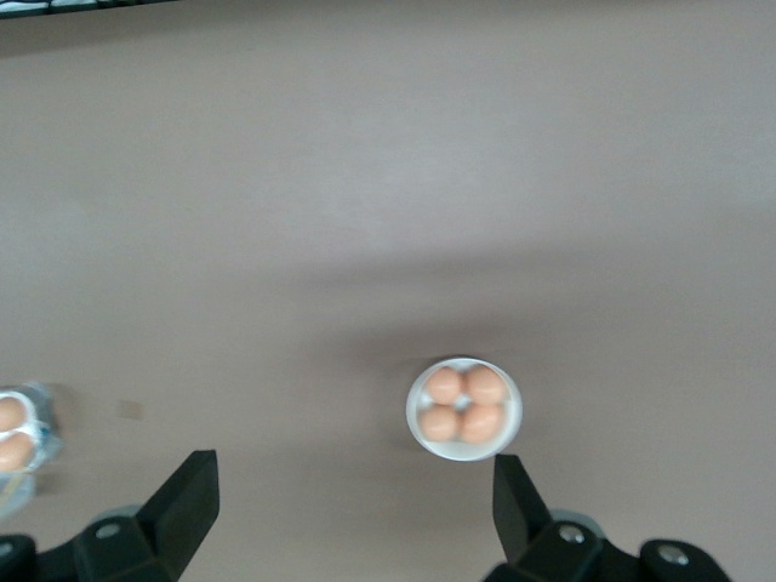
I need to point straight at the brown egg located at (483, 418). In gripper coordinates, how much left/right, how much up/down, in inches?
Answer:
4.5 inches right and 4.6 inches down
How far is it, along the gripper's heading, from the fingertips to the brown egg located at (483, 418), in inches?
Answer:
13.1 inches
